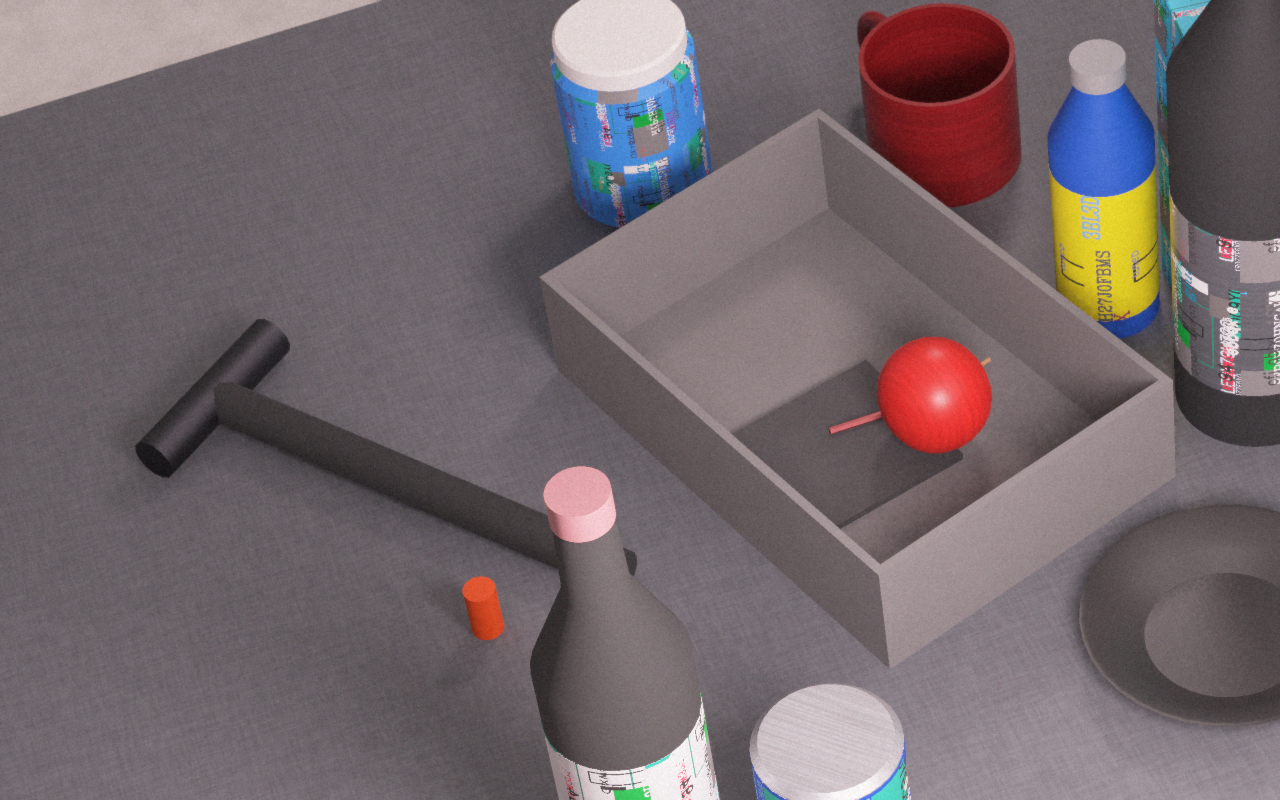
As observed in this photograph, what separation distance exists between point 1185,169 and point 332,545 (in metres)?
0.514

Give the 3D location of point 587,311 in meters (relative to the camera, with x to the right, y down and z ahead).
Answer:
(-0.029, -0.049, 2.011)

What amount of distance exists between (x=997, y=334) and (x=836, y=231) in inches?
5.32

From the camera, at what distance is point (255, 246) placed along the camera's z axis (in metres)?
2.194

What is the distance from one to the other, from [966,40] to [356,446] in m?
0.443

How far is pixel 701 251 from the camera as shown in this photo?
6.892 feet

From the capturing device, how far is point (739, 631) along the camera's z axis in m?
1.936

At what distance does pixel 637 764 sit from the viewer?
5.536 feet

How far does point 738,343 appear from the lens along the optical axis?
2.081 m

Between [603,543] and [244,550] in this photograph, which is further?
[244,550]

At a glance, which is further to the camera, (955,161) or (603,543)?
(955,161)

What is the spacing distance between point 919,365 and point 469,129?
0.410 m

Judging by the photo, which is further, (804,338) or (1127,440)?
(804,338)

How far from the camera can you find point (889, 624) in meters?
1.882

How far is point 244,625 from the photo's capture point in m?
1.983

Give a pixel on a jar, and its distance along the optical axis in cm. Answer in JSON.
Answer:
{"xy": [628, 105], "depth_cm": 208.5}

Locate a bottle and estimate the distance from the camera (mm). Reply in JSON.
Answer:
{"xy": [614, 666], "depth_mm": 1653}

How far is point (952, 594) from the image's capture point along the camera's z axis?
1.903 meters

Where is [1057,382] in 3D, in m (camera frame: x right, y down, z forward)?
(0.231, -0.010, 2.021)
